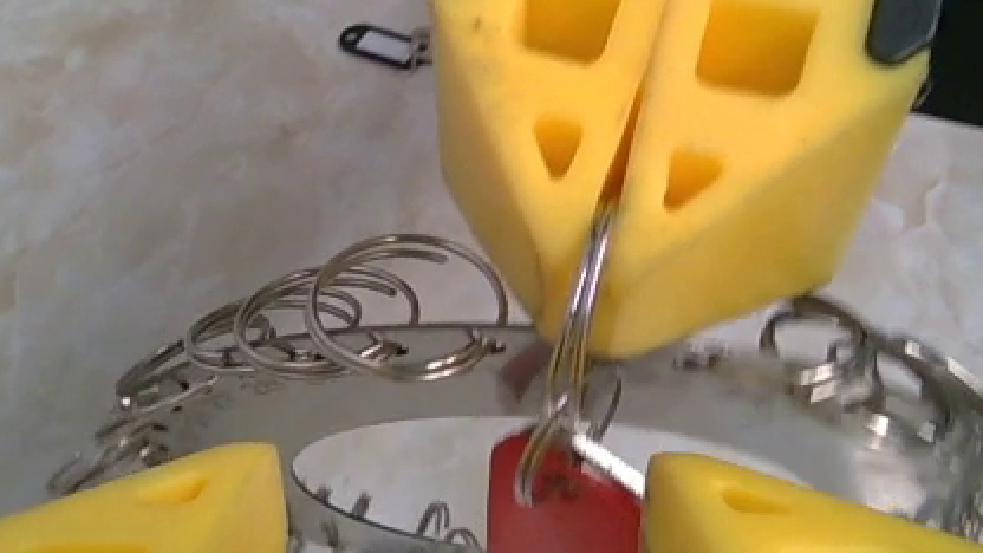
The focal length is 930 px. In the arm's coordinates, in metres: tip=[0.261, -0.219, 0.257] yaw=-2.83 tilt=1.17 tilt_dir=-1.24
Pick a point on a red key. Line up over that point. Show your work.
Red key: at (563, 551)
Going straight down, the gripper lands: below the picture
Offset right in the picture ≈ 0.010 m
Offset up in the picture ≈ 0.003 m
Picture right, in the arm's axes = (cos(yaw), sin(yaw)) = (cos(-2.83), sin(-2.83)) = (-0.952, -0.307)
Picture up, in the arm's axes = (-sin(yaw), cos(yaw)) = (0.307, -0.952)
Move = offset right × picture right + offset up × picture up = 0.010 × (-0.952, -0.307) + 0.003 × (0.307, -0.952) = (-0.009, -0.006) m
Goal = tip + move = (0.261, -0.219) + (-0.009, -0.006) = (0.252, -0.225) m
Distance to move = √((-0.009)² + (-0.006)²) = 0.011 m
Already lined up (within 0.02 m)? 0.011 < 0.02, so yes
